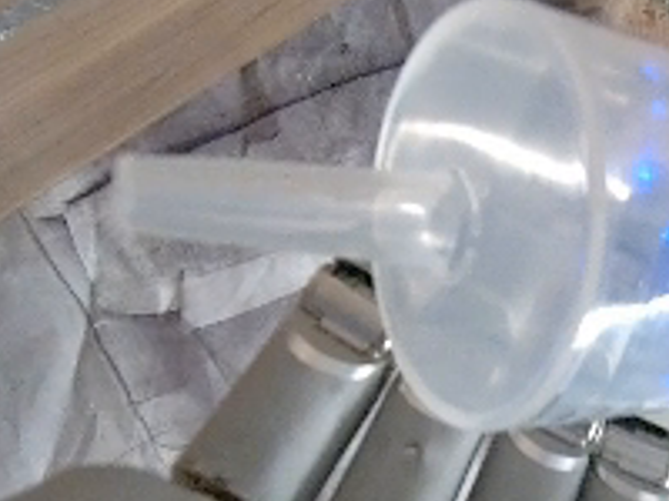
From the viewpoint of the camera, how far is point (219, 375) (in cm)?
61.0

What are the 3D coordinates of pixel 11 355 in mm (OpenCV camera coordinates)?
(-223, 77, 622)

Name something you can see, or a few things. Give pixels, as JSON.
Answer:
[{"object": "barrel", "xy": [560, 242]}]

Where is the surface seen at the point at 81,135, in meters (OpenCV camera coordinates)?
(-0.143, -0.059, 0.535)

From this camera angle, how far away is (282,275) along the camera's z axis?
60.6 cm

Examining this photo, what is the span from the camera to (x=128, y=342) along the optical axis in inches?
24.25

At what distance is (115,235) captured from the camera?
0.615m

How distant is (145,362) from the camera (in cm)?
61.4

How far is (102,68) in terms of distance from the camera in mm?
456

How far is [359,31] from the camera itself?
60.7 centimetres

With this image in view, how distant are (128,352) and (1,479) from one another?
0.418ft

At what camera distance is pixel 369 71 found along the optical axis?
609 mm
